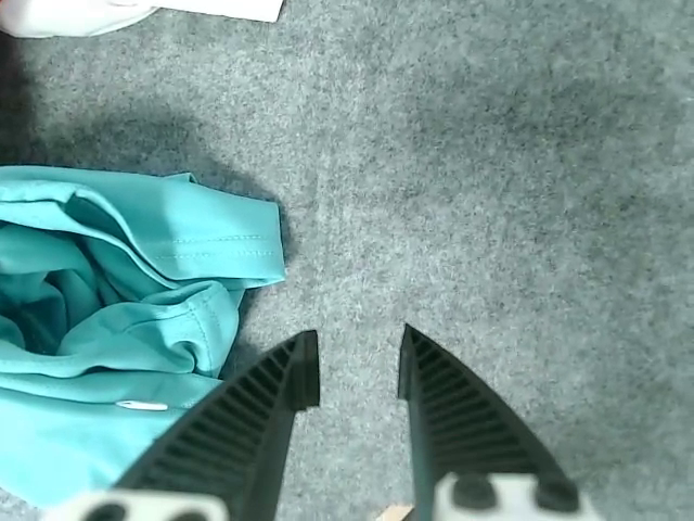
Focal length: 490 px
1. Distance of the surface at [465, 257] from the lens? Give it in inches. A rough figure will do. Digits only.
9
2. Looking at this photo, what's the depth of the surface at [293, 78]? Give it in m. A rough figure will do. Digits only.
0.20
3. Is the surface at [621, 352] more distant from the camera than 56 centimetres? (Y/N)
N
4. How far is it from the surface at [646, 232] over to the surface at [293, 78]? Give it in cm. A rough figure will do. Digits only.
17
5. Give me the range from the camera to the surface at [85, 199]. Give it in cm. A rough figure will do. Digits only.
16
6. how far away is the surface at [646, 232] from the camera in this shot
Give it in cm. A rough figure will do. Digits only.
21
